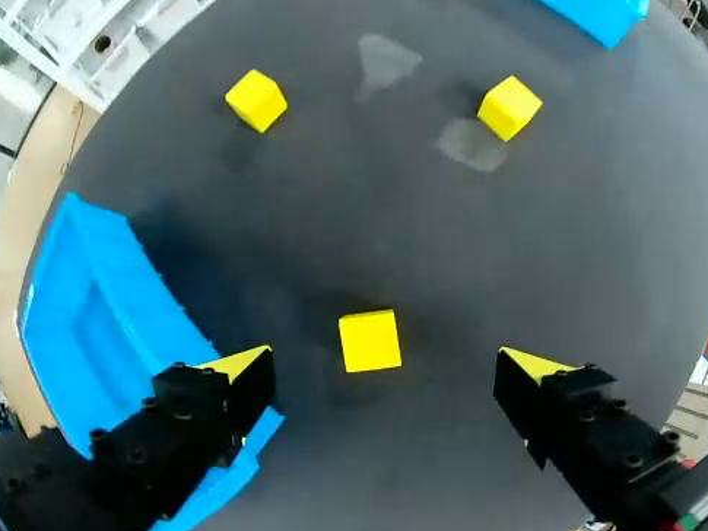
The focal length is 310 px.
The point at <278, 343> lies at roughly 7.7 inches from the camera.
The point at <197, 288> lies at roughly 8.1 inches from the camera.
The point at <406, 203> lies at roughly 7.7 inches from the camera.
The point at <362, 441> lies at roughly 7.2 inches from the camera.
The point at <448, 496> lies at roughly 6.8 inches from the camera.
